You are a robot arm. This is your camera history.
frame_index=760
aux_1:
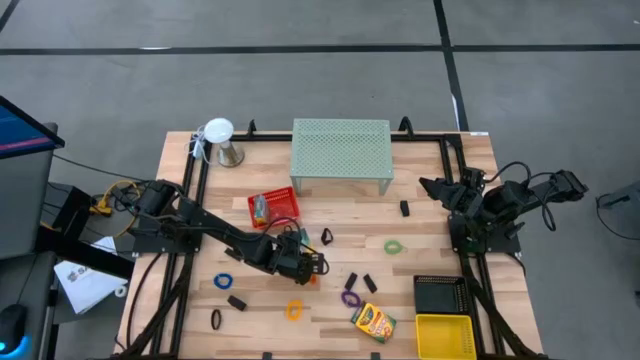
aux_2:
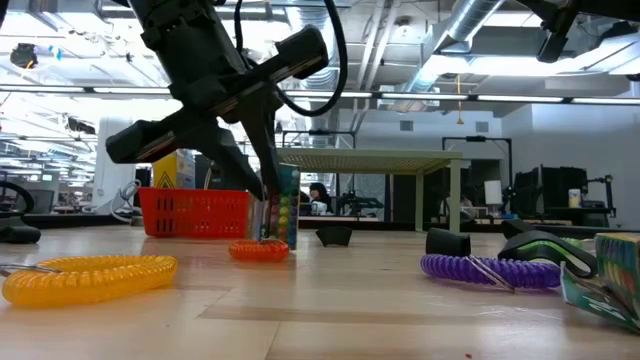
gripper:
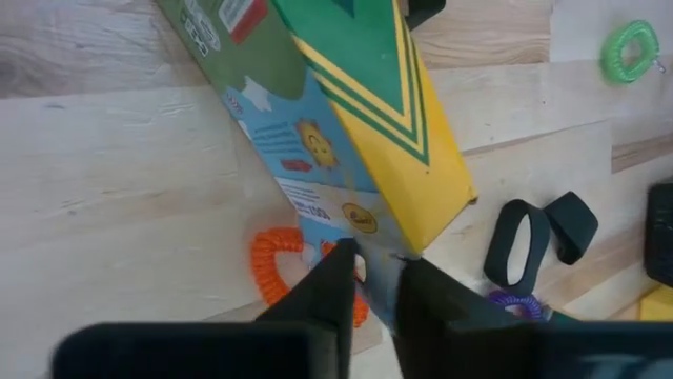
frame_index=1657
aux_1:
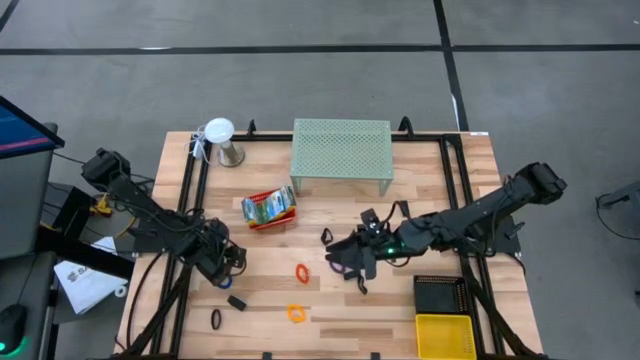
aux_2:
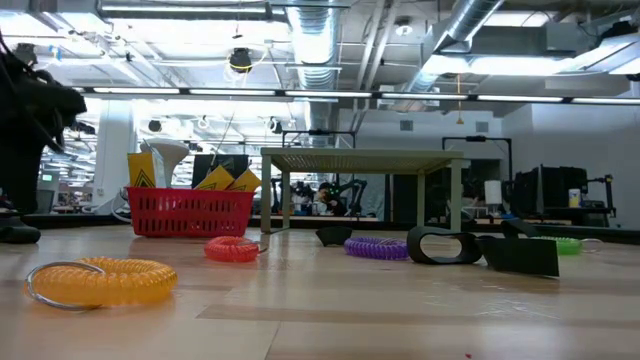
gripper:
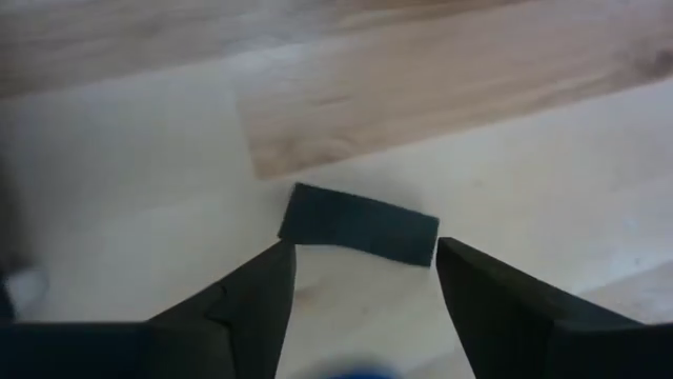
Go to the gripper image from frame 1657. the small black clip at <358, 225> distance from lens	126 mm
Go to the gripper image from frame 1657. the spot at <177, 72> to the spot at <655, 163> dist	210 mm
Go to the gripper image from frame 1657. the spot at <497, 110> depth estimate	139 mm
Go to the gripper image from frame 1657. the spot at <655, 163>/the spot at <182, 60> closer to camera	The spot at <182, 60>
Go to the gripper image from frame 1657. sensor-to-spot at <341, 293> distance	135 mm
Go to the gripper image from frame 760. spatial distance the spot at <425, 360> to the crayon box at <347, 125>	50 mm
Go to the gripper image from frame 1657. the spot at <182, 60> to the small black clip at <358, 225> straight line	83 mm
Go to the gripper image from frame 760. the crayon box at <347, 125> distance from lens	72 mm
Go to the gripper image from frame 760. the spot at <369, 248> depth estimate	96 mm
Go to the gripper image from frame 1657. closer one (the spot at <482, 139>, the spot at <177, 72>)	The spot at <177, 72>
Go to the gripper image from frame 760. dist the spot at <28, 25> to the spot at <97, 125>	32 mm
